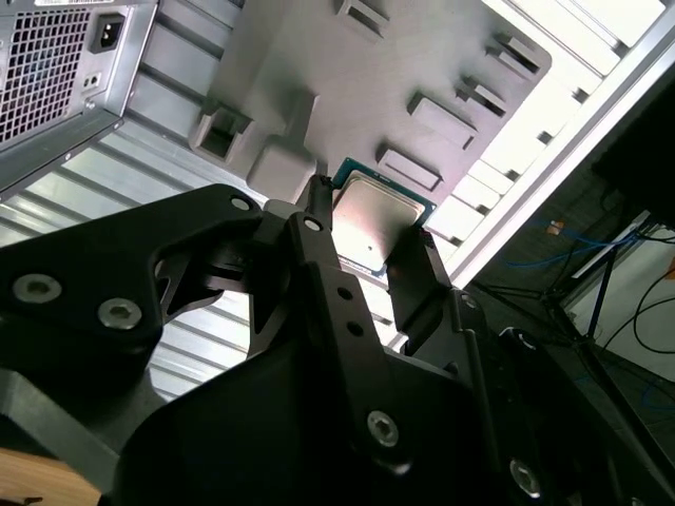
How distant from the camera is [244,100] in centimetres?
32.9

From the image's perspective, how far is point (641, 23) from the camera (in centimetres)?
30.5

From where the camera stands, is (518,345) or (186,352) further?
(186,352)

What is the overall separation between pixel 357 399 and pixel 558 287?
4.925 feet

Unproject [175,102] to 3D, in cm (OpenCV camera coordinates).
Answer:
(-13.0, -12.0, 33.6)

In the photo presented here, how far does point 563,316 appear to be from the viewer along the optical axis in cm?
125.7

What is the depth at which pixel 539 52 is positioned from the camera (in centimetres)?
29.8

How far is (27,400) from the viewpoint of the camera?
0.06 metres

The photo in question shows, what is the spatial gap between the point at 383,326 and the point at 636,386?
179.8 cm

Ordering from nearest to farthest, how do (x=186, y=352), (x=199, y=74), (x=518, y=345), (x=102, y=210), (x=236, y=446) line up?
(x=236, y=446)
(x=518, y=345)
(x=199, y=74)
(x=102, y=210)
(x=186, y=352)

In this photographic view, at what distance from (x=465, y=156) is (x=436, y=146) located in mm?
27

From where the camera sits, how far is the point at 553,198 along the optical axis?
51.89 inches

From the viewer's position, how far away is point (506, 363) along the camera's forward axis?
0.09 m

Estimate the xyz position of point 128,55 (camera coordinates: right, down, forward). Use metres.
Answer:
(-0.154, -0.144, 0.305)

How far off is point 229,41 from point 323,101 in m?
0.08

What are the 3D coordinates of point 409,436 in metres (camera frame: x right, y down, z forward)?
(0.011, 0.029, 0.065)

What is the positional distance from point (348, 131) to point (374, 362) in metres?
0.29

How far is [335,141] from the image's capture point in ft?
1.14

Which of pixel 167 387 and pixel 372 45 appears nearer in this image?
pixel 372 45

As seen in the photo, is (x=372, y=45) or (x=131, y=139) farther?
(x=131, y=139)

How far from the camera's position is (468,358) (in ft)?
0.30

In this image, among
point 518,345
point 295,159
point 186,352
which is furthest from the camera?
point 186,352

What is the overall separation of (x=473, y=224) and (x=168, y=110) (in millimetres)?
288
